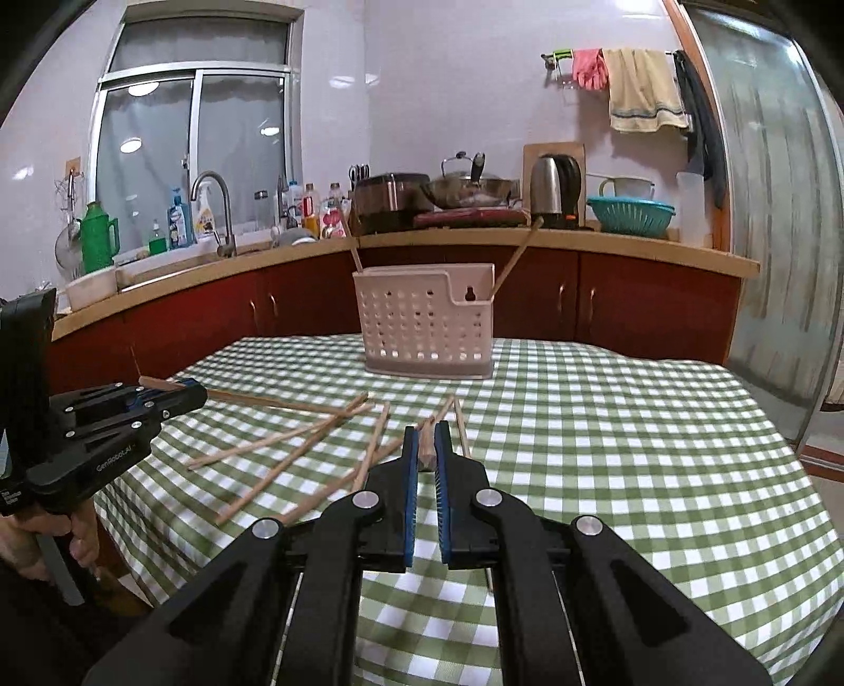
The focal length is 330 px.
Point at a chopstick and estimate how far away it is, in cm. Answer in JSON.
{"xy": [335, 420], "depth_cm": 35.7}
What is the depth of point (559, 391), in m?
0.379
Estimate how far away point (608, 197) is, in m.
0.735
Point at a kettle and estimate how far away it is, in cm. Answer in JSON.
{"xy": [555, 174], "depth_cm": 74.3}
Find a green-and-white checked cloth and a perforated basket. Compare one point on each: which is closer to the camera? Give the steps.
Green-and-white checked cloth: pixel (669, 451), depth ~ 24.4 cm
Perforated basket: pixel (420, 327), depth ~ 41.6 cm
Depths: 24.4 < 41.6
Answer: green-and-white checked cloth
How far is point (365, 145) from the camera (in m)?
1.554
